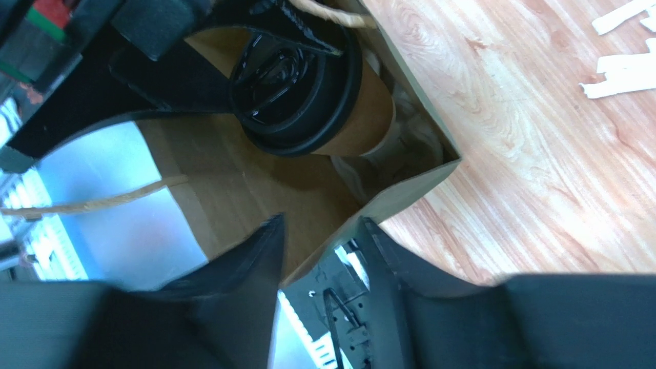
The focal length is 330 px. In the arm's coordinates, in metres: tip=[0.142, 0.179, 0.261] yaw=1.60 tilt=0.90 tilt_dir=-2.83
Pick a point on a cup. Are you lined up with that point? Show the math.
Cup: at (362, 115)
Spot straight below the gripper: (397, 191)
Error right in the picture ≈ 0.004 m
Error up in the picture ≈ 0.057 m
Picture right, in the arm's axes = (cos(yaw), sin(yaw)) = (cos(1.60), sin(1.60)) = (-0.029, 1.000)
Picture up, in the arm's axes = (-sin(yaw), cos(yaw)) = (-1.000, -0.029)
Move = error right × picture right + error up × picture up = 0.004 × (-0.029, 1.000) + 0.057 × (-1.000, -0.029) = (-0.057, 0.002) m
Goal = tip + move = (0.142, 0.179) + (-0.057, 0.002) = (0.085, 0.181) m
Distance to move = √((-0.057)² + 0.002²) = 0.057 m
Lined up (within 0.02 m)? 0.057 ≥ 0.02, so no
